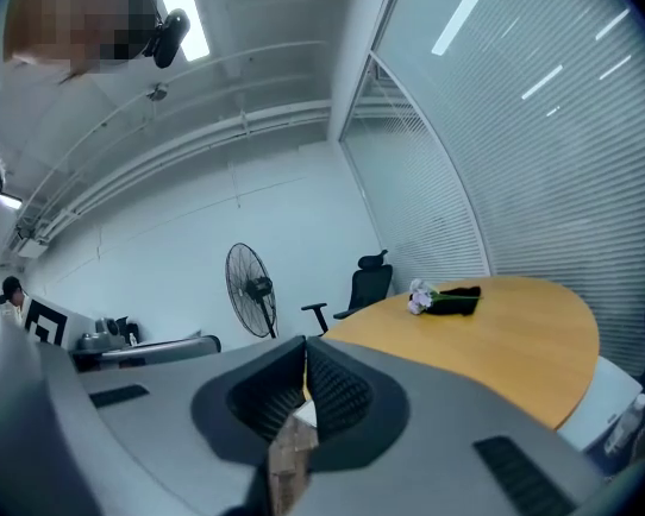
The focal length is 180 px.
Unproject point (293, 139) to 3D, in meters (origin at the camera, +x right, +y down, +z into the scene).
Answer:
(-0.382, -1.616, 2.113)

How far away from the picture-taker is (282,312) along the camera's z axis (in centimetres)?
190.4

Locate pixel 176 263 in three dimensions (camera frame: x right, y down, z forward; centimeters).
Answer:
(-177.3, 9.1, 178.6)

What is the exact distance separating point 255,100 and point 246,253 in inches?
86.72

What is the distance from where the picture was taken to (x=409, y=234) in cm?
136.9

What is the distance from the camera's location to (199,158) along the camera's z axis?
75.89 inches

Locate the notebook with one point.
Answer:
[305,414]

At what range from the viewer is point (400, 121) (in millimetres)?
992

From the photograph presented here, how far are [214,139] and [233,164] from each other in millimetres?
441

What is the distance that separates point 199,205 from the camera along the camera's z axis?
188.1 centimetres

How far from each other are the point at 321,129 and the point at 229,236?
6.407ft

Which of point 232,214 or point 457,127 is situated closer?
point 457,127

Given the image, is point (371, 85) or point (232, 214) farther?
point (232, 214)

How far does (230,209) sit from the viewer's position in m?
1.925

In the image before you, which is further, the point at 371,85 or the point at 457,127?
the point at 371,85

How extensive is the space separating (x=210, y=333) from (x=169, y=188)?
2.005m

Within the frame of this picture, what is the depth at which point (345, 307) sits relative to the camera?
196.4 cm

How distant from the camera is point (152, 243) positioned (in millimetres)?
1753
